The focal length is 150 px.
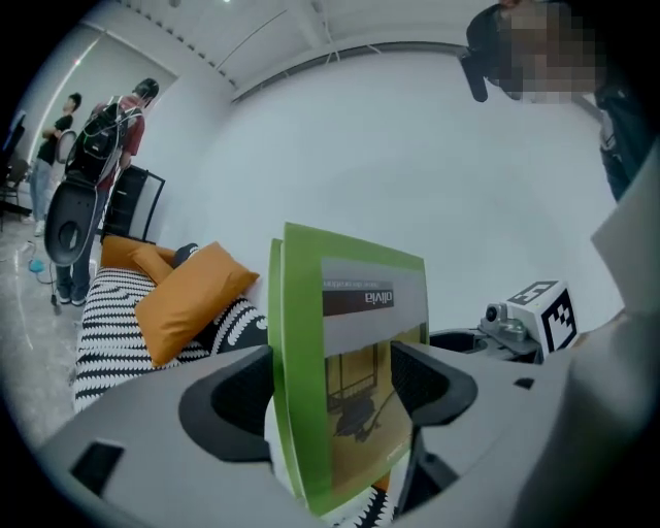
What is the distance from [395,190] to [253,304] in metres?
0.688

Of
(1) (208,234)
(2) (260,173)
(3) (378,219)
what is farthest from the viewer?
(1) (208,234)

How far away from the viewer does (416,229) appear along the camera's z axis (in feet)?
1.324

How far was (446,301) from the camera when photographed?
0.343 meters

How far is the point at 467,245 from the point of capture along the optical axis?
0.338 metres

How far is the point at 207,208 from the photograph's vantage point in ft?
3.211

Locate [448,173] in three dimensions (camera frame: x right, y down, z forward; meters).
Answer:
(0.368, -0.286, 0.378)

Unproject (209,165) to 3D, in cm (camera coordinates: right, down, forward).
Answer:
(-125.8, -103.6, 121.0)

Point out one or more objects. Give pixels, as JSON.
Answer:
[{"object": "book", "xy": [351, 361]}]

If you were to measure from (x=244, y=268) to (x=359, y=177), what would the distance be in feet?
1.791

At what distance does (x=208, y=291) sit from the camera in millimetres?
466

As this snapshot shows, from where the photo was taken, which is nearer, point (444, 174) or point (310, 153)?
point (444, 174)

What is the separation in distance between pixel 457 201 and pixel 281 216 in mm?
636

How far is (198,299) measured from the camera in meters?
0.436

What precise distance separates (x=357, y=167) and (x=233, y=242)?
0.693m

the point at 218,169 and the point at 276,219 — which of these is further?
the point at 218,169

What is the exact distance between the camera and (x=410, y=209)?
41.7cm

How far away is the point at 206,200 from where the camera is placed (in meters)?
1.026
